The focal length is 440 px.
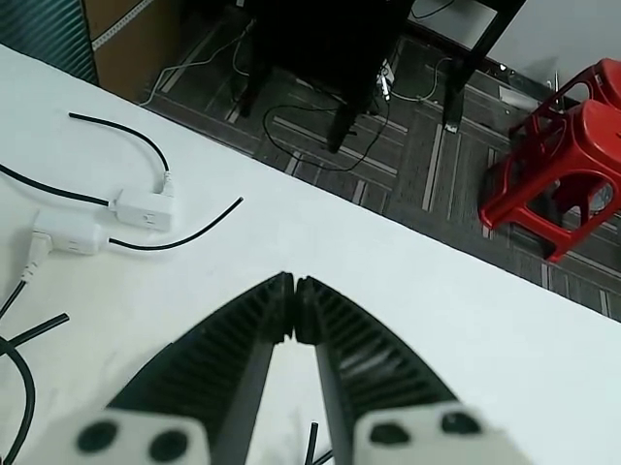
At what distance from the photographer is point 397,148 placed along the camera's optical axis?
170.9 cm

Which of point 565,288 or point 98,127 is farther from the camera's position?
point 565,288

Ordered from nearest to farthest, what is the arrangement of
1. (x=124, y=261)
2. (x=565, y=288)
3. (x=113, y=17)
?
(x=124, y=261)
(x=113, y=17)
(x=565, y=288)

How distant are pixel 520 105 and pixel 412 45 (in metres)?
0.595

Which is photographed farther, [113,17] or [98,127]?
[113,17]

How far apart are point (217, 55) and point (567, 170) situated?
131.9 cm

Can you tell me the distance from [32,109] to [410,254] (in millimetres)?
411

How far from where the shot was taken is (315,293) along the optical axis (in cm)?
13.0

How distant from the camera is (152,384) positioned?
0.293 ft

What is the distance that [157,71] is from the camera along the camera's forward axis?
1.583 meters

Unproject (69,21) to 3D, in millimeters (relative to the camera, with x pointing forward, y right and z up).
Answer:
(1085, -622, 525)

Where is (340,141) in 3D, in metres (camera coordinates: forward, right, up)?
(1.575, 0.073, 0.328)

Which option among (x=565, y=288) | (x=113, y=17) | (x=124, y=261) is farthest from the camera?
(x=565, y=288)

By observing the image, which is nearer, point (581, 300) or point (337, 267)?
point (337, 267)

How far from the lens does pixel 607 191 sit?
165.5 centimetres

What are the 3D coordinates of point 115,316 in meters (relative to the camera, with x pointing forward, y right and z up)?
(0.353, -0.164, -0.067)

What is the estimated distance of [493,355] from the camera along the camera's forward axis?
44.6 centimetres

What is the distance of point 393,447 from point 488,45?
1.951 m

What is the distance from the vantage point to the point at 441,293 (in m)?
0.466

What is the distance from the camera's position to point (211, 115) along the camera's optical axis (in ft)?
5.012

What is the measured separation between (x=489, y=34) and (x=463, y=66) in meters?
0.236

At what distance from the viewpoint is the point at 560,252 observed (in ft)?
5.319

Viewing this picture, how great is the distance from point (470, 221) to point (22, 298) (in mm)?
1513
